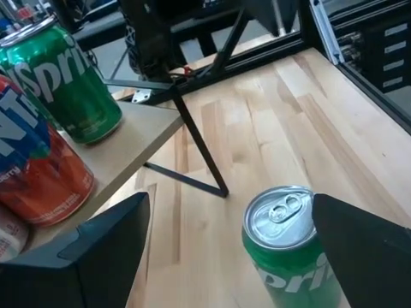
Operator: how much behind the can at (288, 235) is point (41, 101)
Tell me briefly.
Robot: Point (41, 101) sits 4.3in further back.
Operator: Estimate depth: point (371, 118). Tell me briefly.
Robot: Looks like 15.4in.
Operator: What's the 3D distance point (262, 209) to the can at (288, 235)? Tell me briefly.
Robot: Around 0.9in, point to point.
